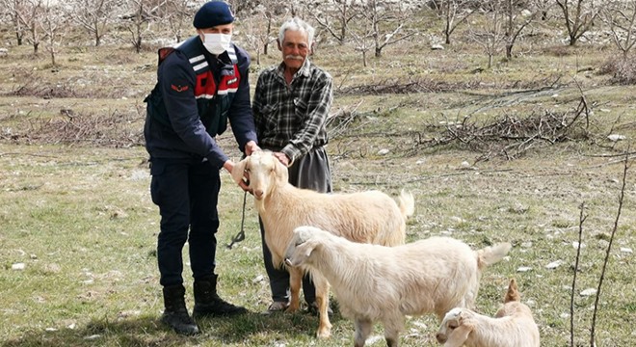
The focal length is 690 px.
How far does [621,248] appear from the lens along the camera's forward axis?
8.41 meters

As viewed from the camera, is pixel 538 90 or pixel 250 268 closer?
pixel 250 268

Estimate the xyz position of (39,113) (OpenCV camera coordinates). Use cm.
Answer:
(-1028, -222, 2533)

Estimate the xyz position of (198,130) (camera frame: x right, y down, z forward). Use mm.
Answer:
(-954, -341, 5469)

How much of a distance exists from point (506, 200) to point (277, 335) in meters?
6.85

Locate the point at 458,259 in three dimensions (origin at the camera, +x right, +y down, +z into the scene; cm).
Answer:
(107, 66, 526)

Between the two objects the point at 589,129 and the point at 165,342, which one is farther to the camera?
the point at 589,129

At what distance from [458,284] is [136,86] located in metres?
29.9

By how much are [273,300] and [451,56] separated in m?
36.6

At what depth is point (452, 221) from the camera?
1039cm

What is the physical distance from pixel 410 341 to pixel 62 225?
755 centimetres

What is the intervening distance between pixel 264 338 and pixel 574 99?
1646cm

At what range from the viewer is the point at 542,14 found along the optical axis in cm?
5297

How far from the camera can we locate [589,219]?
9.98 m

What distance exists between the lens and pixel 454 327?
4.29m

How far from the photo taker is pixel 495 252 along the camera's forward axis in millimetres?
5273

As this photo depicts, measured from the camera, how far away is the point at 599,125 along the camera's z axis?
16.5 metres

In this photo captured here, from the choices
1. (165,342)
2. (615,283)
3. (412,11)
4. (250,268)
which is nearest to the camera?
(165,342)

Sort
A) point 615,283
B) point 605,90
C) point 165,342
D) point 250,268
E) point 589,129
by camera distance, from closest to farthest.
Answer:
1. point 165,342
2. point 615,283
3. point 250,268
4. point 589,129
5. point 605,90

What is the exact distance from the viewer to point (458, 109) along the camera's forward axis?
21.2 metres

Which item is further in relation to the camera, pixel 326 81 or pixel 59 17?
pixel 59 17

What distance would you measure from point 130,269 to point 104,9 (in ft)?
208

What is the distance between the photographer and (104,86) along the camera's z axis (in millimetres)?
33469
